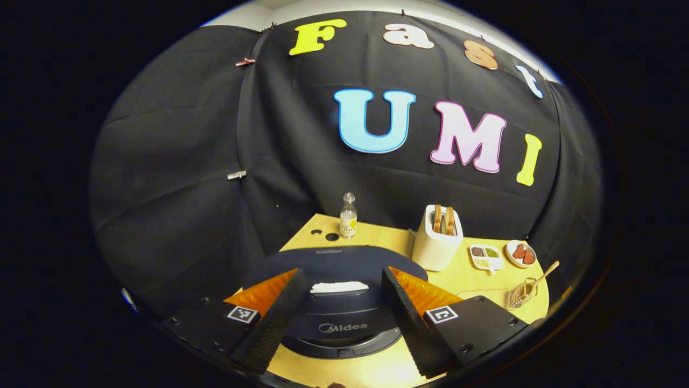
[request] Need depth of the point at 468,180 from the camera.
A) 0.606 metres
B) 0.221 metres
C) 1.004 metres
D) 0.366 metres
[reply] A
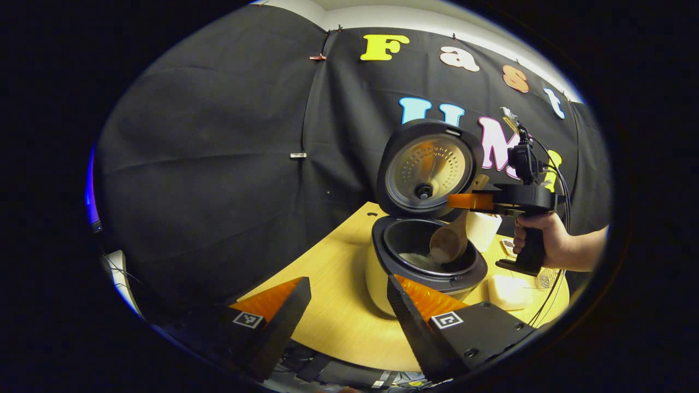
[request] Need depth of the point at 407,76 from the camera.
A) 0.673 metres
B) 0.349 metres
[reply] A
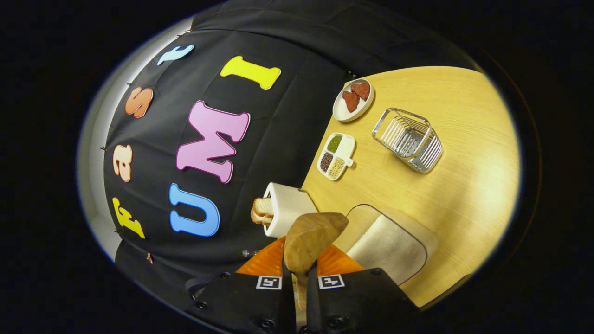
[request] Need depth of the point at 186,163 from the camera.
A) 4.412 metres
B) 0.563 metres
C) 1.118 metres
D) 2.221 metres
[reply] B
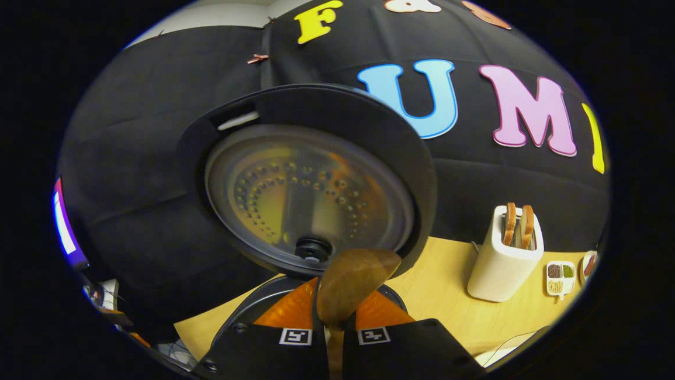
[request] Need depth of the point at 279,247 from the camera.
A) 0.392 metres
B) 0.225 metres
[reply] B
